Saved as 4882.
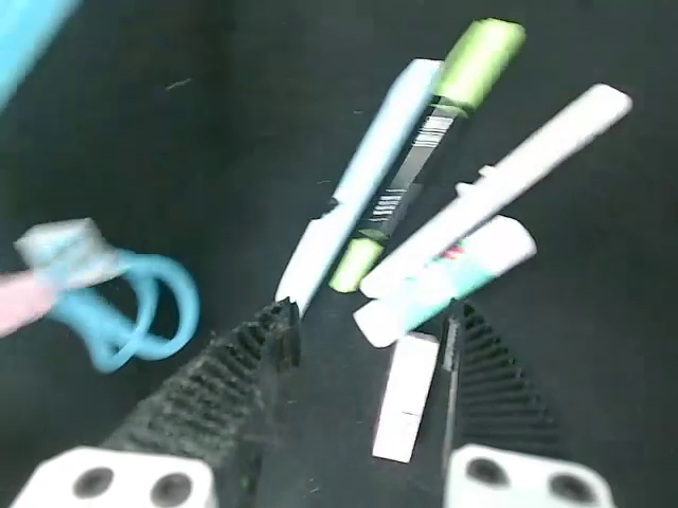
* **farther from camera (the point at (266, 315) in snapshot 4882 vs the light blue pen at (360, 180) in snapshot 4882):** the light blue pen at (360, 180) in snapshot 4882
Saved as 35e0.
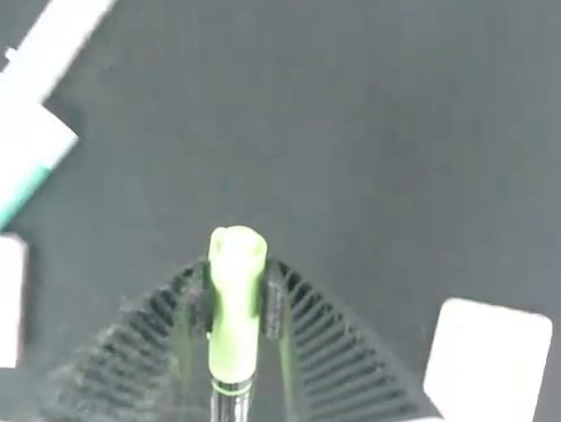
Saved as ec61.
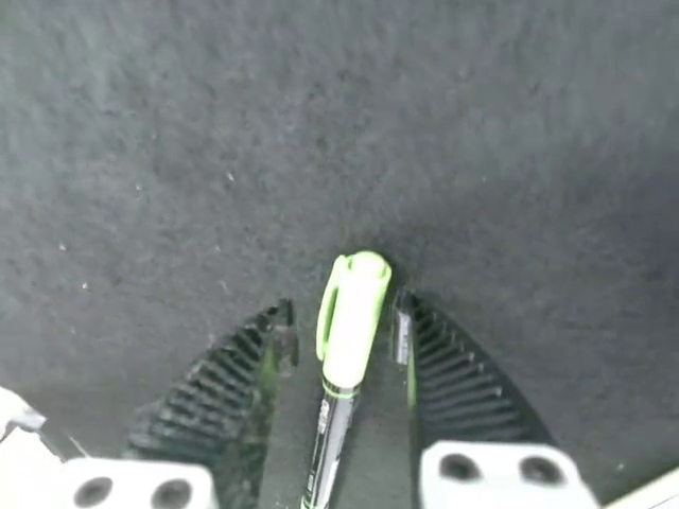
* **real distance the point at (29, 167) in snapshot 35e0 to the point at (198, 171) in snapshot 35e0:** 83mm
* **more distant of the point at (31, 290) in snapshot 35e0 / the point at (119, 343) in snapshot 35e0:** the point at (31, 290) in snapshot 35e0
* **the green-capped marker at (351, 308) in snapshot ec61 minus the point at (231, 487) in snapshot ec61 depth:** 42mm
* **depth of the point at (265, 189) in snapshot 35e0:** 288mm
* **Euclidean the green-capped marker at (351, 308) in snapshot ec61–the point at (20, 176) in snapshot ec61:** 95mm
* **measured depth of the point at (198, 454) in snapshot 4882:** 82mm
